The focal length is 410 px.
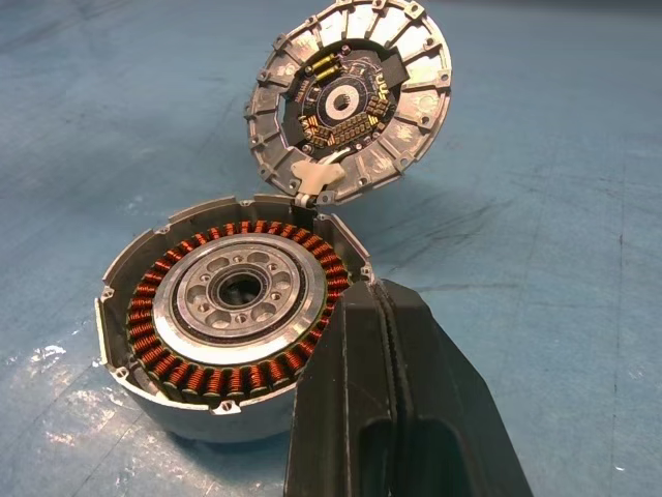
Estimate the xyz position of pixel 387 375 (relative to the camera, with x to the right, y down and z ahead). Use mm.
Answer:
(10, 21, 68)

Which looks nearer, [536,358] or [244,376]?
[244,376]

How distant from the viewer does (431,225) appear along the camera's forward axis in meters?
0.210

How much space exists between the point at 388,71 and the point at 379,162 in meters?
0.041

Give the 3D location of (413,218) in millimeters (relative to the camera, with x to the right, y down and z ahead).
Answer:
(46, -15, 215)

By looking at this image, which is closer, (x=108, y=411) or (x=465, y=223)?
(x=108, y=411)

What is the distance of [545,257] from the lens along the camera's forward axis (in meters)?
0.191

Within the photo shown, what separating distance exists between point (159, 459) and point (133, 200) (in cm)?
15.1

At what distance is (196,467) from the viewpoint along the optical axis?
134mm

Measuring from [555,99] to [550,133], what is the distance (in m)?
0.051

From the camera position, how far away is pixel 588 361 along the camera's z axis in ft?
0.502

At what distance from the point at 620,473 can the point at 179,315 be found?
0.151 m

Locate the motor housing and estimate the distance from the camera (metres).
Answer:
[233, 312], 0.140 metres

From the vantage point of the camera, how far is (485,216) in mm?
212

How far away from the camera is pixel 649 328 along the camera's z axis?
0.530 ft

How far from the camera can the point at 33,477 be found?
0.134 meters

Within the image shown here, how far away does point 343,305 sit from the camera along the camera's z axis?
8.3cm
